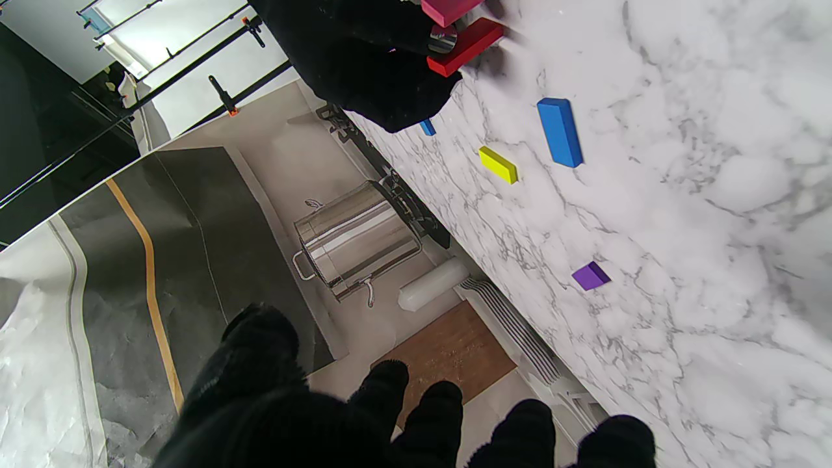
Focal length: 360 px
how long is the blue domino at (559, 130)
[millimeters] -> about 45 millimeters
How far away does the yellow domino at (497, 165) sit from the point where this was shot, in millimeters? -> about 321 millimeters
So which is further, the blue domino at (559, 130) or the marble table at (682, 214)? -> the blue domino
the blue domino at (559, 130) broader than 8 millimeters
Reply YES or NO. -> YES
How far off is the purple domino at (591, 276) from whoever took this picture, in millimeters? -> about 303 millimeters
